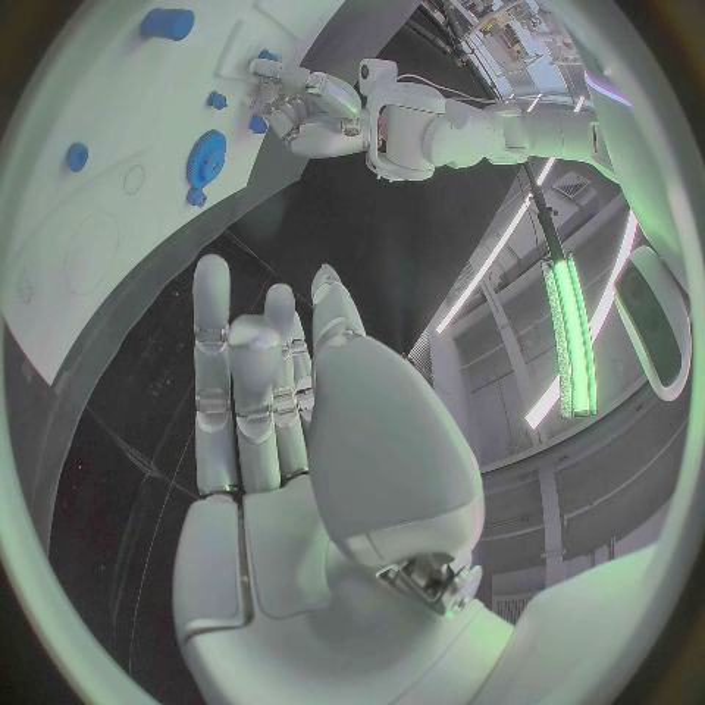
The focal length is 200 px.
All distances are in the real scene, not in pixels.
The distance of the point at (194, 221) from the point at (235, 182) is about 4 in.
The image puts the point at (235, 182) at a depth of 11 in.
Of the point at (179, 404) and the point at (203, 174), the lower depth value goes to the point at (203, 174).
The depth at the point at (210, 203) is 9 in.
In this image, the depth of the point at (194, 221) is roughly 9 in.
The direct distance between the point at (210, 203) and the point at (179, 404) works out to 25 in.
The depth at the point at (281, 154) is 14 in.
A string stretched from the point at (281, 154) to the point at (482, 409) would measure 119 in.
